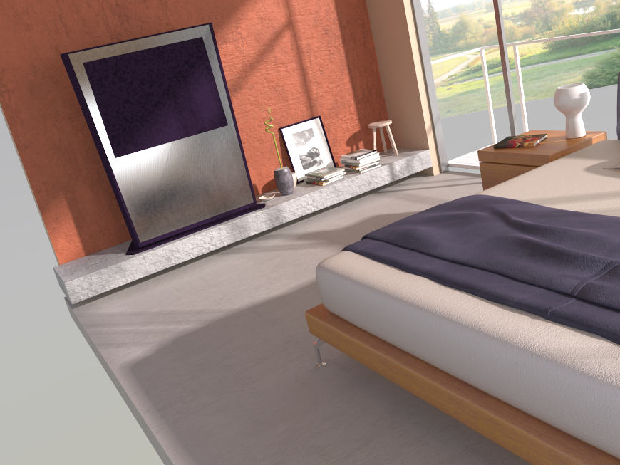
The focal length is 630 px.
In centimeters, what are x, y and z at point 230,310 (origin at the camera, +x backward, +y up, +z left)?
(-421, -51, 53)

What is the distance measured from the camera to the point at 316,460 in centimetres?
254

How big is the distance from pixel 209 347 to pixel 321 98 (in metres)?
3.22

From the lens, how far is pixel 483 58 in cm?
635

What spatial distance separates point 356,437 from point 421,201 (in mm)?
3221

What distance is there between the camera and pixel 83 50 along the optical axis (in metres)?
4.70

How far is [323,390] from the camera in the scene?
301 centimetres

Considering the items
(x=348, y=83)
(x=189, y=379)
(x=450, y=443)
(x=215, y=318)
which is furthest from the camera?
(x=348, y=83)

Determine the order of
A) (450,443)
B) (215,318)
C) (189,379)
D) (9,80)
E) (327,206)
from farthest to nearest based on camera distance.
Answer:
(327,206), (9,80), (215,318), (189,379), (450,443)

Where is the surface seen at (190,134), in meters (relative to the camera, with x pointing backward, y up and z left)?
(-5.13, 0.79, 0.97)

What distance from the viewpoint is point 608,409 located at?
1.68 metres

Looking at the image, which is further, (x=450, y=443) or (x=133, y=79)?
(x=133, y=79)

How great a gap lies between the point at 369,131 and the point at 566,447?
4.96 meters

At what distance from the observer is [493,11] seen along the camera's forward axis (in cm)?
2117

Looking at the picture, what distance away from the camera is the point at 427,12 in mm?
21515

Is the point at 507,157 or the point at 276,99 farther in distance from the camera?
the point at 276,99

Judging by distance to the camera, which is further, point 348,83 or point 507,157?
point 348,83

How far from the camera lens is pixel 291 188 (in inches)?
225

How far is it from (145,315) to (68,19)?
241 cm

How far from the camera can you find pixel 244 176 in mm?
5389

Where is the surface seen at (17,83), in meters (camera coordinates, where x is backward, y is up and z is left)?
(-4.86, 1.14, 2.24)

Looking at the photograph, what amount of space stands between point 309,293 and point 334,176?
1883 millimetres

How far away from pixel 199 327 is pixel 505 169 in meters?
2.29
